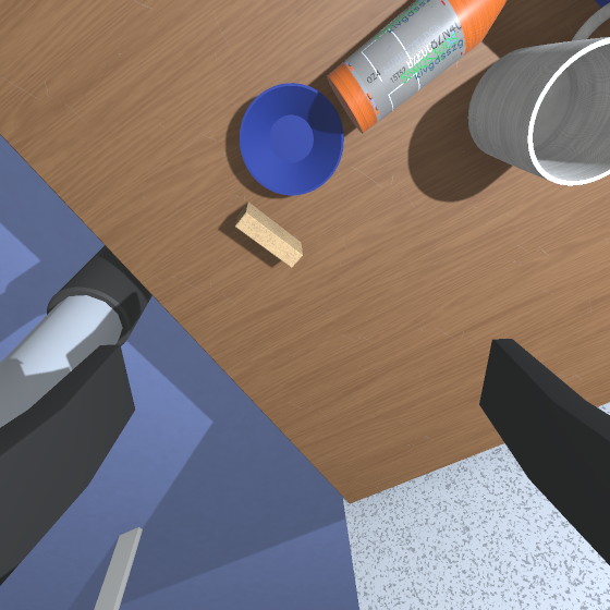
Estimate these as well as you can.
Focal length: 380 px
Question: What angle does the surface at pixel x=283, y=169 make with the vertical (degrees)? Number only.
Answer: 48

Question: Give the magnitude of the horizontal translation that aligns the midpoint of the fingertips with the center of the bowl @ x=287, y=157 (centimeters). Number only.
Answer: 2.3

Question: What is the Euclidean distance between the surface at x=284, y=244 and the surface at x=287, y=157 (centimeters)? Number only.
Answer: 8.3

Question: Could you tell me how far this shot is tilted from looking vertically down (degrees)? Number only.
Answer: 31

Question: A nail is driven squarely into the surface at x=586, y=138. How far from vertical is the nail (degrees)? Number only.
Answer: 89

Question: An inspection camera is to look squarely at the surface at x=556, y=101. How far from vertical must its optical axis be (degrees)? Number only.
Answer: 0

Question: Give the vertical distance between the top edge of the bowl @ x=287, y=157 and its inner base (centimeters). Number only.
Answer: 2.2

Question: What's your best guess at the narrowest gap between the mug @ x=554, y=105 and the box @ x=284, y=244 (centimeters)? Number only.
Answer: 19.7

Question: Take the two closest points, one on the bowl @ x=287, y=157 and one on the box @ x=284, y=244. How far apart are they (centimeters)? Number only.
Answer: 2.8

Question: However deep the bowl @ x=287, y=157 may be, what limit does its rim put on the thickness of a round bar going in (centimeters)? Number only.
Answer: 9.0

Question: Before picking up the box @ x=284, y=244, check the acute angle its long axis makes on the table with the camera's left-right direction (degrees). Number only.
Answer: 40

